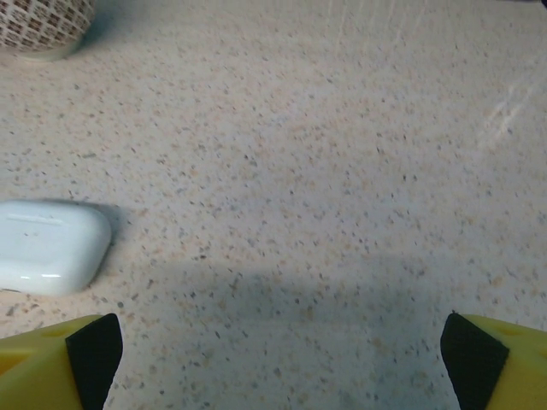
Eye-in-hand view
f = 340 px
- Is the white charging case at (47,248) positioned to the left or right of the gripper in this frame?
A: left B: right
- A
- how far ahead along the gripper direction is the white charging case
A: 2 inches B: 3 inches
- A
